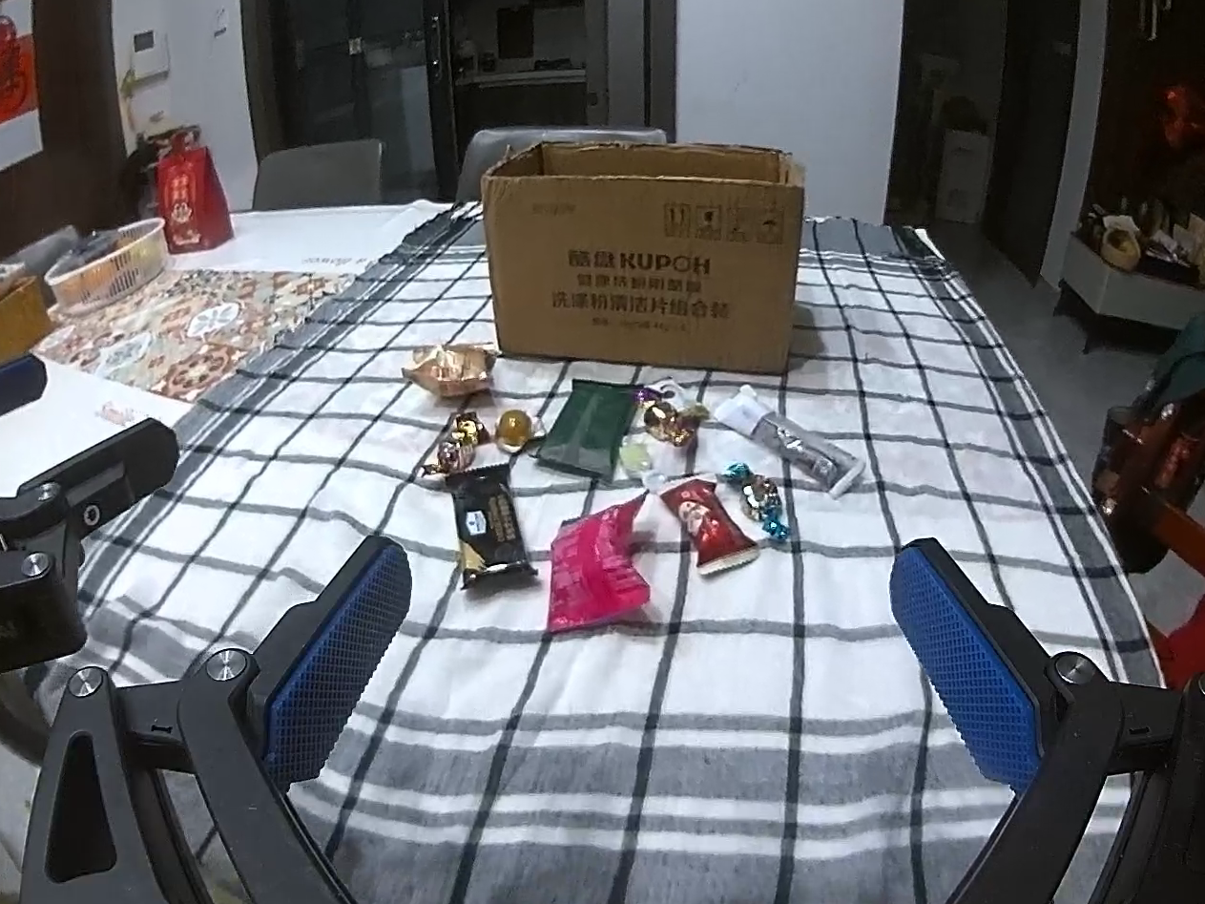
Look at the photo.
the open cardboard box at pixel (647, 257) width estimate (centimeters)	23.1
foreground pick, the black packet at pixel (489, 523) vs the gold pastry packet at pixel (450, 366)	black packet
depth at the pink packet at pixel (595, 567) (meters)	0.265
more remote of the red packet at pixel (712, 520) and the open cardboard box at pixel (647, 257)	open cardboard box
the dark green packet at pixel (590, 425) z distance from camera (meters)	0.390
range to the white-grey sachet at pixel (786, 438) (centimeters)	37.2
